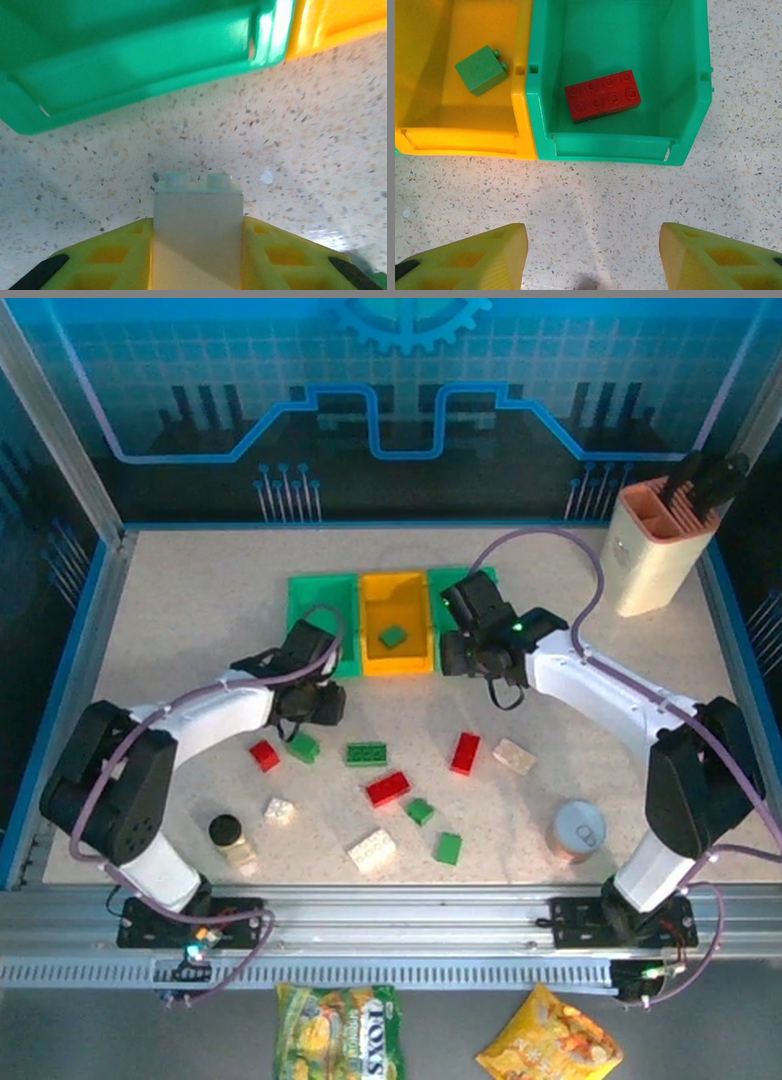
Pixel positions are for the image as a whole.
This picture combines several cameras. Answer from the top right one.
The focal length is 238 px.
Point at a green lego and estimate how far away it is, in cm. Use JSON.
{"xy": [481, 70], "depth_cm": 22.2}
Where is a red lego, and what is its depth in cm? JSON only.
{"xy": [602, 97], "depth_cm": 21.1}
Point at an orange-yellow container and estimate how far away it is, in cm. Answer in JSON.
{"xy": [432, 72], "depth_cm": 22.3}
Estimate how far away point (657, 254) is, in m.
0.214
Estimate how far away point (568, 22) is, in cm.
24.3
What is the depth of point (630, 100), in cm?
21.0
